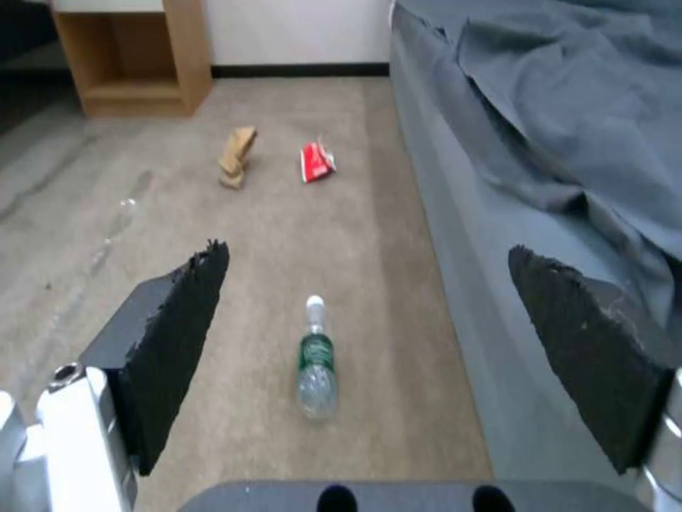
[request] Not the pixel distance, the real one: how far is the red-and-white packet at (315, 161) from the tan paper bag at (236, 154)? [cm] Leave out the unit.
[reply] 23
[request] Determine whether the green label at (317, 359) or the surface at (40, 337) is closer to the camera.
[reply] green label at (317, 359)
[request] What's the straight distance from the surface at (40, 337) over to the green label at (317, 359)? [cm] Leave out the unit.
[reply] 54
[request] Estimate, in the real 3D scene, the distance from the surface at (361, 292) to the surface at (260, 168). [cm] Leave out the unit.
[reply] 53
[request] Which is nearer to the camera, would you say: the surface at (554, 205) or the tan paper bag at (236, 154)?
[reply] surface at (554, 205)
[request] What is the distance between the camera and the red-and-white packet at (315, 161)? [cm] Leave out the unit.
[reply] 104
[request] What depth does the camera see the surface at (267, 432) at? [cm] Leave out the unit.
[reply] 52
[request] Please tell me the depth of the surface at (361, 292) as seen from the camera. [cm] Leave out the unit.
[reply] 72
